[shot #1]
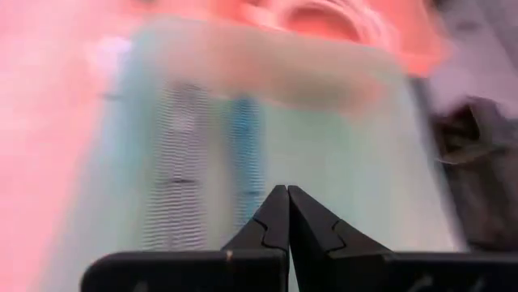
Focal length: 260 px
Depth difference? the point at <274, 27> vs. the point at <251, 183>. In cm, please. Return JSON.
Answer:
{"answer_cm": 8.1}
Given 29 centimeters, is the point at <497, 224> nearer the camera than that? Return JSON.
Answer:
{"answer": true}
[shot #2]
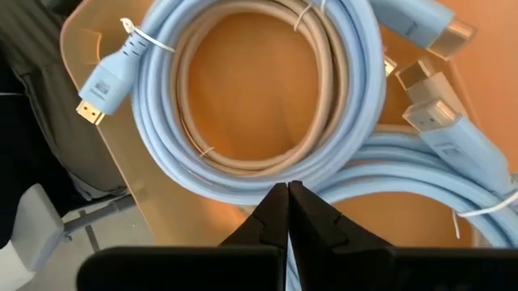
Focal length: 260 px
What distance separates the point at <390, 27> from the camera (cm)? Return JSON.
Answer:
{"answer_cm": 11.7}
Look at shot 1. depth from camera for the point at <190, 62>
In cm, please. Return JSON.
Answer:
{"answer_cm": 23.8}
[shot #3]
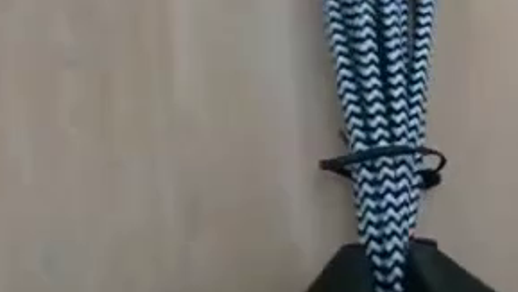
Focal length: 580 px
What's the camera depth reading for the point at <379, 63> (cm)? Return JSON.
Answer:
{"answer_cm": 10.5}
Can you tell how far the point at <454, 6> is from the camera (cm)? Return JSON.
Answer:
{"answer_cm": 11.9}
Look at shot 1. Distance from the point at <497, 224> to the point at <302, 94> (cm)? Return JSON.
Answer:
{"answer_cm": 18.6}
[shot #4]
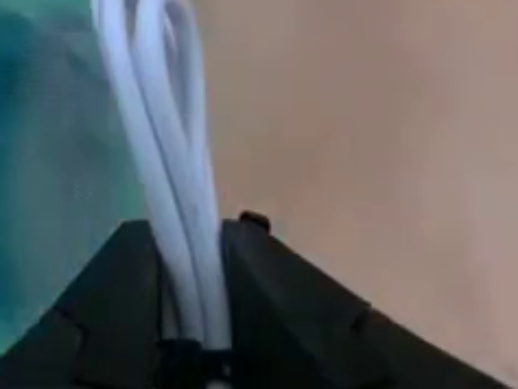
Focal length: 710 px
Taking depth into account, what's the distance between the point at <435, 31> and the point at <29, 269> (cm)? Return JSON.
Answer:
{"answer_cm": 19.9}
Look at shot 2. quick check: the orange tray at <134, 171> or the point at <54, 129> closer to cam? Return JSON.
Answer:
{"answer": "orange tray at <134, 171>"}
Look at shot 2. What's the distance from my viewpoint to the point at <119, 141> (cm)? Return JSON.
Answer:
{"answer_cm": 15.7}
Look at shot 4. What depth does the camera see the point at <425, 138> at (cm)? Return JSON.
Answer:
{"answer_cm": 29.4}
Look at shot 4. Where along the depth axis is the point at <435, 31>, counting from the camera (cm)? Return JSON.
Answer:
{"answer_cm": 32.1}
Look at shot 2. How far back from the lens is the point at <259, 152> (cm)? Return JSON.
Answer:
{"answer_cm": 18.0}
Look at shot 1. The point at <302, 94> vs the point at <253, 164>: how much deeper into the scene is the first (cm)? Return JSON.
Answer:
{"answer_cm": 3.9}
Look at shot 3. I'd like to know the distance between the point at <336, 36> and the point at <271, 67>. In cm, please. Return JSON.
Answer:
{"answer_cm": 1.4}
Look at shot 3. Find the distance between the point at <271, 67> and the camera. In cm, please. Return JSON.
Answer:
{"answer_cm": 11.1}
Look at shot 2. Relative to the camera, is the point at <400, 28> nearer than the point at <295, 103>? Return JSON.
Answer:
{"answer": true}
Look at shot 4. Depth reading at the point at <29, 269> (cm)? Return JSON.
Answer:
{"answer_cm": 25.4}
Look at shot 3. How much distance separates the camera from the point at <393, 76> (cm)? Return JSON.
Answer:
{"answer_cm": 10.3}
